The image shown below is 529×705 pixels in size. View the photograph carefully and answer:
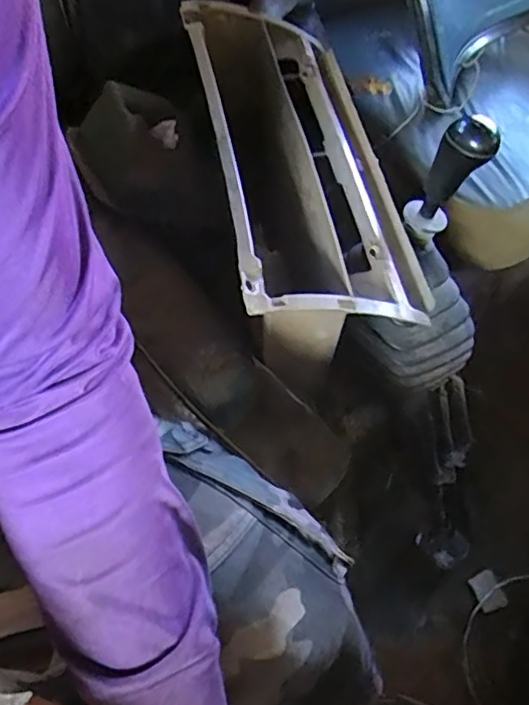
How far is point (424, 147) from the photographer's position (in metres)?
0.718

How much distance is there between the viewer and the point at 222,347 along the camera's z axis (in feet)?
1.920

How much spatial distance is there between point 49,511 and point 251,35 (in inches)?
21.22

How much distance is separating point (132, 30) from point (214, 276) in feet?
0.903

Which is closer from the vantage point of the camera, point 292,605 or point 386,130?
point 292,605

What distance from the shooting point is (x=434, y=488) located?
2.417 ft

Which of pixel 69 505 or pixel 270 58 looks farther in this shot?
pixel 270 58

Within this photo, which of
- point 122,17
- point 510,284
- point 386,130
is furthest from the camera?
point 510,284

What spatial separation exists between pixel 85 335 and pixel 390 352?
39.3 cm

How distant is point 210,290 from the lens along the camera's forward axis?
0.624 m

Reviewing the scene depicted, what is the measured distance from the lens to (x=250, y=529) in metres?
0.423

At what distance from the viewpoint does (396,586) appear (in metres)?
0.805

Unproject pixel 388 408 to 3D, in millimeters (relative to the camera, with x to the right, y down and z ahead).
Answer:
(140, 63, 674)

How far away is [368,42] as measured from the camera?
33.30 inches

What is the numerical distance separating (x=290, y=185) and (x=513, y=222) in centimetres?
27.3

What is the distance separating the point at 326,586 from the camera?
429mm

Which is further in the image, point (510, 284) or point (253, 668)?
point (510, 284)

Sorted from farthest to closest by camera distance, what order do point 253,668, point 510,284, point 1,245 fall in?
point 510,284 → point 253,668 → point 1,245

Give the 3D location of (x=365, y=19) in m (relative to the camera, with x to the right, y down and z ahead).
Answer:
(0.145, -0.479, 0.843)

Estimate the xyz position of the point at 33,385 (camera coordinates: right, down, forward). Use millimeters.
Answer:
(-122, 17, 312)

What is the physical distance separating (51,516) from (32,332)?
10.2 centimetres

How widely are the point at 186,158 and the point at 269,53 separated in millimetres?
144

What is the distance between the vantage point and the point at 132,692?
32.0 cm
